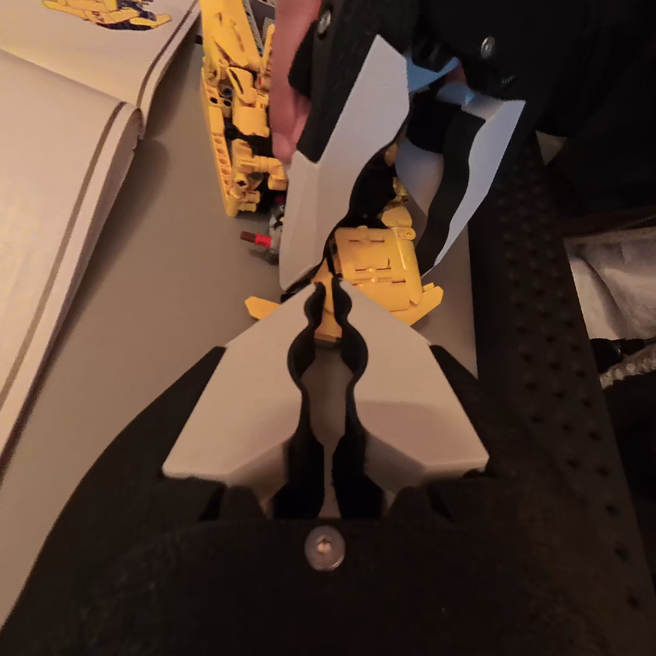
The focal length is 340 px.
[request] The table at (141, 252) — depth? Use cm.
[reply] Approx. 16.6 centimeters
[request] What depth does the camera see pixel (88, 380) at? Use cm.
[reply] Approx. 13.8 centimeters
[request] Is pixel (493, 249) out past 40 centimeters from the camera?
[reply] No
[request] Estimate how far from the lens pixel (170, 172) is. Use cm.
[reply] Approx. 18.9 centimeters
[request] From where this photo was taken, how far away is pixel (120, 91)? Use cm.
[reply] Approx. 17.6 centimeters
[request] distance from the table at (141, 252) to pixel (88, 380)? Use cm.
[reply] Approx. 6.5 centimeters
